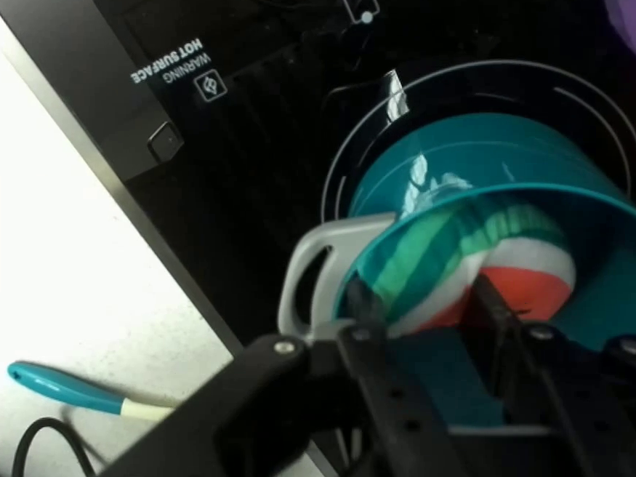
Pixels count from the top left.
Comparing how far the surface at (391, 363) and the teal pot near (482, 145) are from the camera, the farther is the teal pot near (482, 145).
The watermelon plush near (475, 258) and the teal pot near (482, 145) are 0.04 m apart.
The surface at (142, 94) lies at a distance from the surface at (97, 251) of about 0.09 m.
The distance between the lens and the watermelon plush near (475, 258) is 0.15 m.
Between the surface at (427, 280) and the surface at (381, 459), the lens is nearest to the surface at (381, 459).
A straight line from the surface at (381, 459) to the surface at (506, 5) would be 0.17 m long.
